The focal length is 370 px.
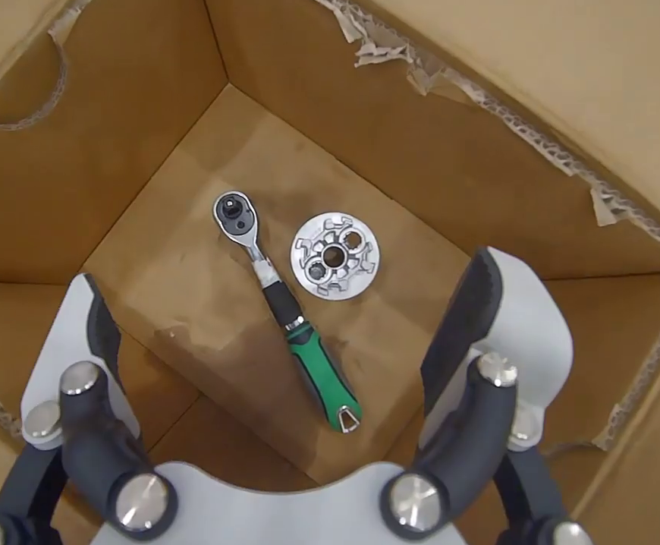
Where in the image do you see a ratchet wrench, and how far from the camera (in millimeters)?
[284,310], 274 millimeters

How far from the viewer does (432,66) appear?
15.3 centimetres

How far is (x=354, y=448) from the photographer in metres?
0.294

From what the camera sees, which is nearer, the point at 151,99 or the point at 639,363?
the point at 639,363

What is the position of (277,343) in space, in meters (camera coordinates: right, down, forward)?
(-0.044, 0.060, 0.291)

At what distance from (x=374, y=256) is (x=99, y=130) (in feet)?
0.624

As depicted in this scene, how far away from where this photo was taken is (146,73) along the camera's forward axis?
201 millimetres

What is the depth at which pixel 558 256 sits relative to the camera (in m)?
0.218

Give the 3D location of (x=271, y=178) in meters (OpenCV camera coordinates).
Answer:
(-0.050, -0.072, 0.294)

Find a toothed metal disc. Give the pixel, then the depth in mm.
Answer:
[336, 255], 242 mm

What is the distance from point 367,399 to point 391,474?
0.788ft

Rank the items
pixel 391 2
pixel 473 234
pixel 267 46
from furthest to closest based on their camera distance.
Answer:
1. pixel 473 234
2. pixel 267 46
3. pixel 391 2

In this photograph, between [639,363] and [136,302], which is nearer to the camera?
[639,363]

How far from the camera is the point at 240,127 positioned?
0.291 metres

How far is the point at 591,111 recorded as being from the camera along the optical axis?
14.7 cm

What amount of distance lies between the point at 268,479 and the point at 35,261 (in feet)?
0.715

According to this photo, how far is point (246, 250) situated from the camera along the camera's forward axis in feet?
0.900

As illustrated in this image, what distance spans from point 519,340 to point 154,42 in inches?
9.13

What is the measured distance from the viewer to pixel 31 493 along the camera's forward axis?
71 millimetres
